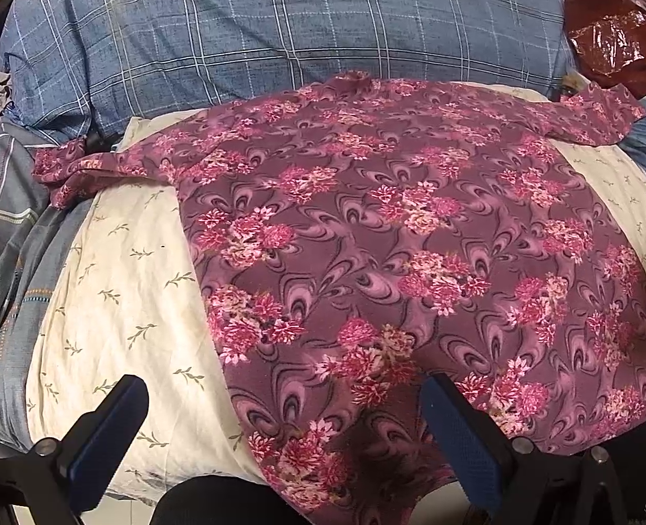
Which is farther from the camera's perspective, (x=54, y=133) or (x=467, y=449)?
(x=54, y=133)

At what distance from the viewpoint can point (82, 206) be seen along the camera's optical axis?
0.311 metres

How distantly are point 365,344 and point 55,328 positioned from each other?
0.260 metres

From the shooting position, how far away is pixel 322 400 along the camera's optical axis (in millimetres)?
168

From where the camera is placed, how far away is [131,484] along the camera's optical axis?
6.70 inches

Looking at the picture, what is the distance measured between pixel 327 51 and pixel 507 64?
14.52 inches

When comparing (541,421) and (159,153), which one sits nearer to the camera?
(541,421)

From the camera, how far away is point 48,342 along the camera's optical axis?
202 mm

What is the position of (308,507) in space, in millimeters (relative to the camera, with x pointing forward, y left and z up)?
(146, 5, -139)

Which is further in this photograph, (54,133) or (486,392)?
(54,133)

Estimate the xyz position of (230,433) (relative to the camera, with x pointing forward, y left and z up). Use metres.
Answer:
(0.168, 0.053, -0.102)

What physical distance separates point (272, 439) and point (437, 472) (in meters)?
0.101

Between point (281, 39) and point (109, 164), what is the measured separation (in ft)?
0.881

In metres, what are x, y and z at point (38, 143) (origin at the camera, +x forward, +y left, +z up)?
(0.345, 0.450, 0.209)

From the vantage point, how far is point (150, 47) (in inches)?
13.36

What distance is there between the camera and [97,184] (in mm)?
301

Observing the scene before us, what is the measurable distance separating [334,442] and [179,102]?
44.5 centimetres

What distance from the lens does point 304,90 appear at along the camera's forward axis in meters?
0.347

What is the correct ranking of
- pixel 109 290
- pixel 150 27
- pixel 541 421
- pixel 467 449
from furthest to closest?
pixel 150 27 > pixel 109 290 > pixel 541 421 > pixel 467 449

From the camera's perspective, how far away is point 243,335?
182 millimetres

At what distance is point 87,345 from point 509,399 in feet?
0.984

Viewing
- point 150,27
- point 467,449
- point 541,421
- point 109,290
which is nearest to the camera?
point 467,449

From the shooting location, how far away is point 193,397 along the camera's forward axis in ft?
0.579
